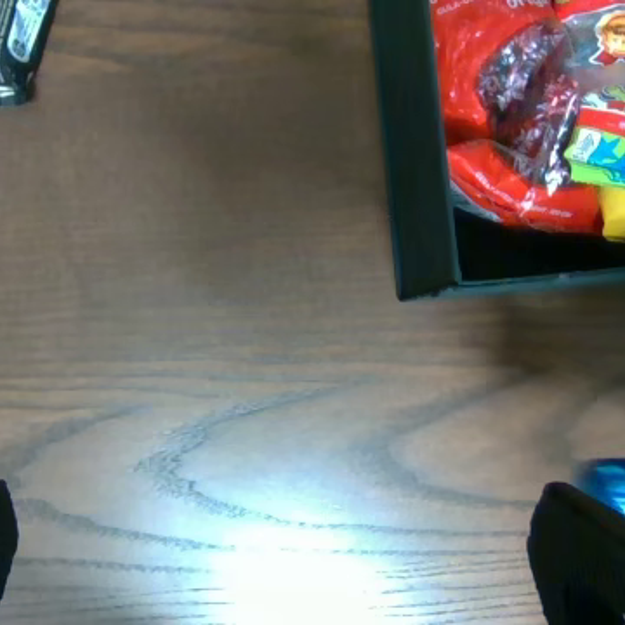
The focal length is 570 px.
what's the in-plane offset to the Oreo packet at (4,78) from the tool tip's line 13.4 cm left and 5.4 cm up
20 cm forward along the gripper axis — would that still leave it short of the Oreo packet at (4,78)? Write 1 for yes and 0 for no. 1
